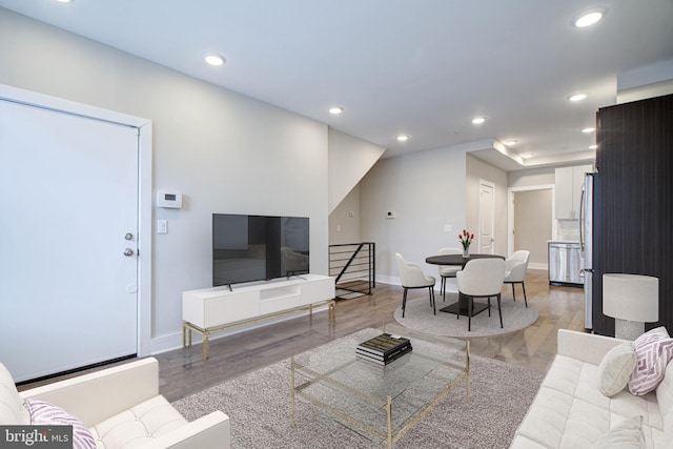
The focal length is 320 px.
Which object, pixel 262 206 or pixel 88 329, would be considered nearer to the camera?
pixel 88 329

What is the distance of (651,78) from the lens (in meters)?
3.22

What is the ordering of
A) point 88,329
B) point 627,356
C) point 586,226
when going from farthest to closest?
point 586,226, point 88,329, point 627,356

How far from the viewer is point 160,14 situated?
240 cm

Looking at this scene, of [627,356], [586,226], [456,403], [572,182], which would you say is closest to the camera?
[627,356]

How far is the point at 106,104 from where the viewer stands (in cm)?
282

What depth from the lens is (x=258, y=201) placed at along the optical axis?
3.94m

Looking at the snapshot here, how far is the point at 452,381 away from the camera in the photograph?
200 cm

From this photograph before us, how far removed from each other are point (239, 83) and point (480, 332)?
12.5 ft

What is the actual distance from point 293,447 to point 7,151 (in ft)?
9.47

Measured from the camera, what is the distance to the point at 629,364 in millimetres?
1547

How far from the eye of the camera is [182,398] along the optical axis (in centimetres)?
227

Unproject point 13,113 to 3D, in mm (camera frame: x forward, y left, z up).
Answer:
(2408, 2419, 834)

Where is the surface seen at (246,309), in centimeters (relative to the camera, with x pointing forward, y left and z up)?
(330, 92, -87)

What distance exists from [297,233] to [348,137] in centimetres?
222

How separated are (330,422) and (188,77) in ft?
11.2

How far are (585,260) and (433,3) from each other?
2.98 m

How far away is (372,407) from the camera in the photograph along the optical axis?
2064 millimetres

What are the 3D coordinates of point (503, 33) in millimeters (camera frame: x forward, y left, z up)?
(2621, -1357, 1558)

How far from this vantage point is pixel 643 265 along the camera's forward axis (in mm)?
3002

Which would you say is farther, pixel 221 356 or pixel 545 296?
pixel 545 296

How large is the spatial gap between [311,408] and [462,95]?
3659 millimetres

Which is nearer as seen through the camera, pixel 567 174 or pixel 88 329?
pixel 88 329
